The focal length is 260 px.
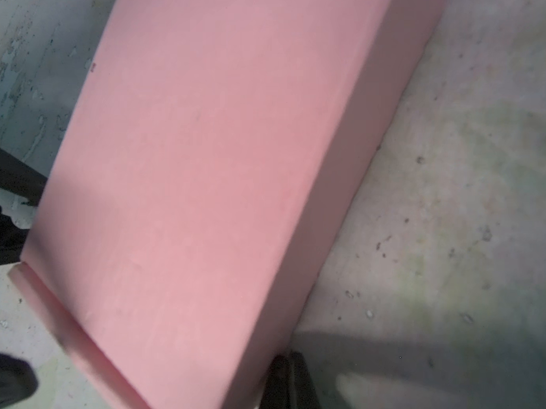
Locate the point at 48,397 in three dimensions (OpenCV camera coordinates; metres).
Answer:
(-0.130, 0.105, 0.155)

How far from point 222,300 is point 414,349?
62 millimetres

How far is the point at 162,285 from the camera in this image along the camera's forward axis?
80mm

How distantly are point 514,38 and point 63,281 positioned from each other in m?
0.173

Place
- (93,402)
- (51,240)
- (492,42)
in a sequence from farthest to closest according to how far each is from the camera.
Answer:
(93,402) → (51,240) → (492,42)

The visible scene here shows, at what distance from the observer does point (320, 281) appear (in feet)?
0.318

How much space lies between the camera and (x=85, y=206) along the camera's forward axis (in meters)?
0.102

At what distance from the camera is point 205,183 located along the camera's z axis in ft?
0.257

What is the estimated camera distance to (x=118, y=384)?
80 mm

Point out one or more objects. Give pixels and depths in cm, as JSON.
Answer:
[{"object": "box", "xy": [212, 174], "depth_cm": 7.8}]

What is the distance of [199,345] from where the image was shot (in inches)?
2.80

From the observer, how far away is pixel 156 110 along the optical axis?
0.093 metres

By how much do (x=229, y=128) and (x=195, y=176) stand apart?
0.055 ft

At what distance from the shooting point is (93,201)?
10.1 centimetres

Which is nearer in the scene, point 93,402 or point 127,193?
point 127,193

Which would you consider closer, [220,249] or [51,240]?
[220,249]

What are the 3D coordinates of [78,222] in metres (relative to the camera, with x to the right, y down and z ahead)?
(-0.073, 0.007, 0.103)
